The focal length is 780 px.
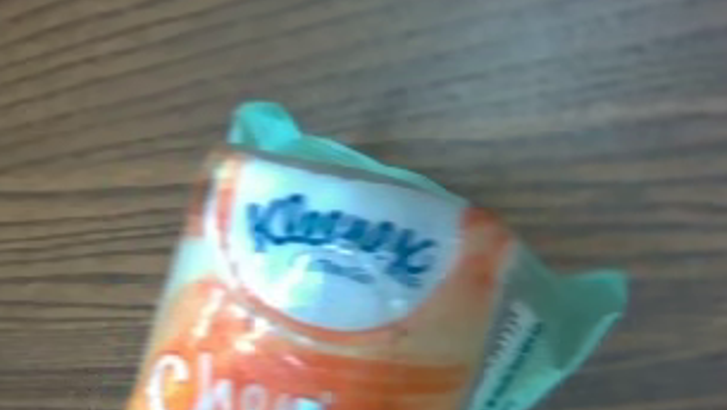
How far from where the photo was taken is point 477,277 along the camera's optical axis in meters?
0.12

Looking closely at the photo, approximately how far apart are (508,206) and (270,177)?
0.13 metres

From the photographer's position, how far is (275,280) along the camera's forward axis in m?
0.12

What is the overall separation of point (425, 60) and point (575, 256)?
7.4 centimetres

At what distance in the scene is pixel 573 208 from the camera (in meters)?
0.24

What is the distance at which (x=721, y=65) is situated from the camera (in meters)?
0.23

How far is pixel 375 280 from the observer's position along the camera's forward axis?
0.395 ft

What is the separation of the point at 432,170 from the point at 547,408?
8.1cm

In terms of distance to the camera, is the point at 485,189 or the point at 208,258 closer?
the point at 208,258

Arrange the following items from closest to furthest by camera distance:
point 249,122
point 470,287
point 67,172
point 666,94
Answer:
point 470,287 → point 249,122 → point 666,94 → point 67,172

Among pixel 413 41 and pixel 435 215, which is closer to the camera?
pixel 435 215

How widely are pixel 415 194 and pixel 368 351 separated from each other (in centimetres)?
2.5

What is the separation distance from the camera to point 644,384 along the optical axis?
0.24 m

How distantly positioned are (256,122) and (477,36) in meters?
0.11

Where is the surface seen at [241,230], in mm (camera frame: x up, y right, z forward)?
(-4, -20, 125)

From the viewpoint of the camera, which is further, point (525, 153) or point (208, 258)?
point (525, 153)

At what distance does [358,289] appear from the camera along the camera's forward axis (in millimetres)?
121

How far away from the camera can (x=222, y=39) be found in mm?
256

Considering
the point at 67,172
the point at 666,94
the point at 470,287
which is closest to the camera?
the point at 470,287

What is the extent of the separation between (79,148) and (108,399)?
0.09m

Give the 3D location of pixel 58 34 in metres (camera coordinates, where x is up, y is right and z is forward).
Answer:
(0.061, -0.108, 0.265)

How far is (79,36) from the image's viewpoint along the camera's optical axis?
0.866 feet

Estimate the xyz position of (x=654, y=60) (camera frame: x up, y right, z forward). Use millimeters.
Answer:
(40, 81, 236)
